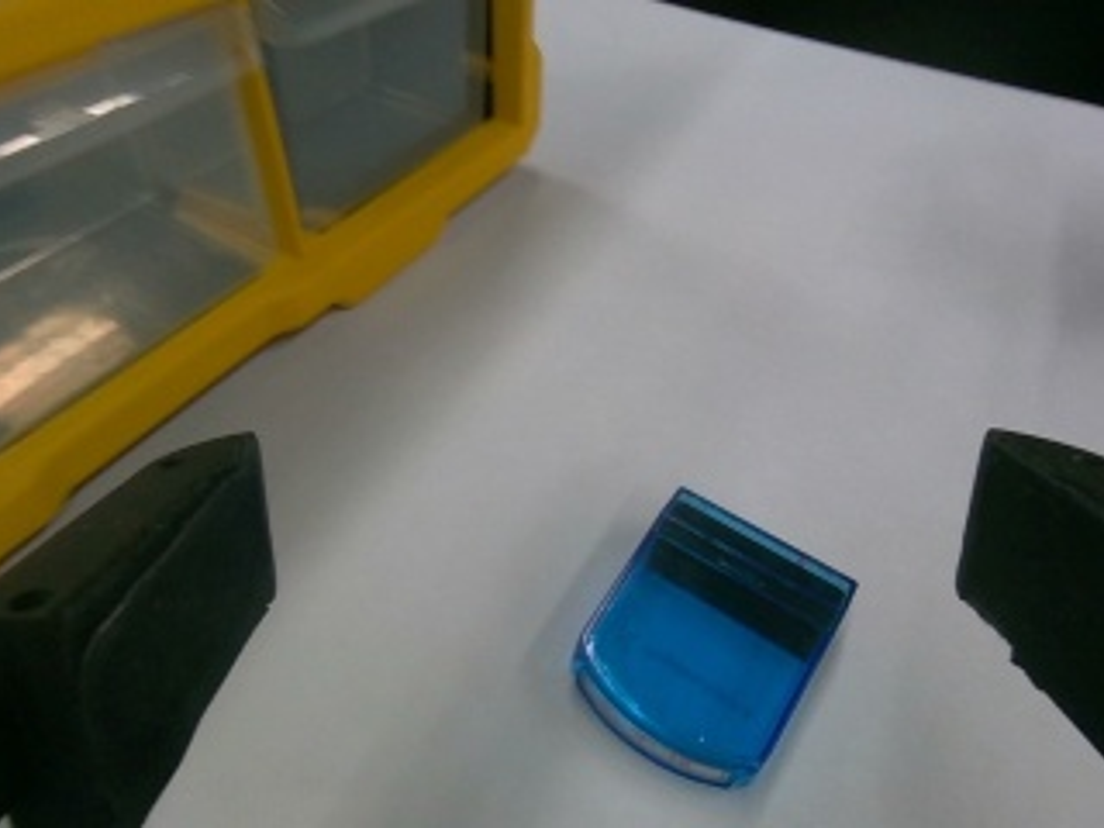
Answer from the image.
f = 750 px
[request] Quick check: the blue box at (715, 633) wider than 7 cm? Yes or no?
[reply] no
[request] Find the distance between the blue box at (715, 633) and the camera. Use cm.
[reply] 17.8 cm from the camera.
